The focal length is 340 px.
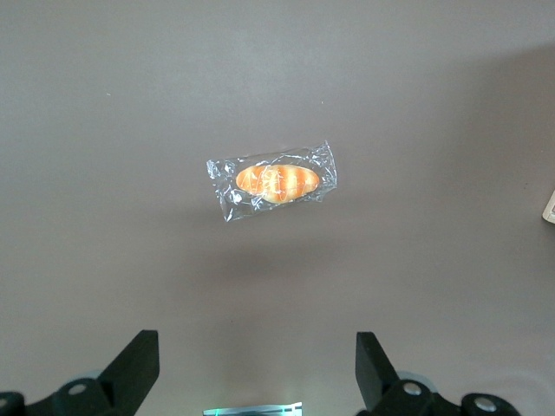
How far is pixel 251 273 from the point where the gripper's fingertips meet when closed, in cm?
44.3

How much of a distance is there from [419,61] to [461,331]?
1.656ft

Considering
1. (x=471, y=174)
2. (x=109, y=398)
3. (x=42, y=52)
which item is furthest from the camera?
(x=471, y=174)

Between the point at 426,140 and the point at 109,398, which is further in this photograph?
the point at 426,140

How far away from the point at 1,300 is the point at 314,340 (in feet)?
1.867

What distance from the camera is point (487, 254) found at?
61.2 centimetres

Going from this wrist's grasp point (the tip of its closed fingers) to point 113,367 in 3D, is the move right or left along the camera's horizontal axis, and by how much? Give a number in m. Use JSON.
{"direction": "left", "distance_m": 0.045}

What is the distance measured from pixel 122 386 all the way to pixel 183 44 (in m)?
0.509

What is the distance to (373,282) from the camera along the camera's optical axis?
615 mm

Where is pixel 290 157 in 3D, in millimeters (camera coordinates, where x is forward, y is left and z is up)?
(549, -16, 90)

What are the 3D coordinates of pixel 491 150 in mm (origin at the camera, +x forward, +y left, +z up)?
(566, -358, 106)

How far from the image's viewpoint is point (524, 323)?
65.3 cm

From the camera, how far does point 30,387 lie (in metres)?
0.637

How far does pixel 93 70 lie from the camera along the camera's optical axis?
0.509 metres

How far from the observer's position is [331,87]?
20.88 inches

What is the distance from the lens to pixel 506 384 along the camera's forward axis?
27.05 inches

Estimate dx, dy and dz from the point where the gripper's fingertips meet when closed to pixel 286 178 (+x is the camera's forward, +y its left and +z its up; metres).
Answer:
(0.368, -0.023, 0.106)

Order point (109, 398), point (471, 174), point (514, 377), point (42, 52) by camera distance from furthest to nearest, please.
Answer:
point (514, 377) > point (471, 174) > point (42, 52) > point (109, 398)

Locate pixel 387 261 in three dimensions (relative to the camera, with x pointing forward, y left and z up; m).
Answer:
(0.606, -0.193, -0.088)

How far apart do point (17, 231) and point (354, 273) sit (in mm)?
585

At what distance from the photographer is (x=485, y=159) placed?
56.9 centimetres

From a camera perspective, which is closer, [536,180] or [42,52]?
[42,52]

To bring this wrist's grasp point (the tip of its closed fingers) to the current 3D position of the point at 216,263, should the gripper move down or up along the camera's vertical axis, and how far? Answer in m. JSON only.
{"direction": "down", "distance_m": 0.036}

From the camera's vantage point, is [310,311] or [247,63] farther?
[310,311]

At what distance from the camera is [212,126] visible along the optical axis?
537mm

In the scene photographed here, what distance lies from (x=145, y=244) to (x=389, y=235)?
42.8cm

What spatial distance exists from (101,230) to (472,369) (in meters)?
0.756
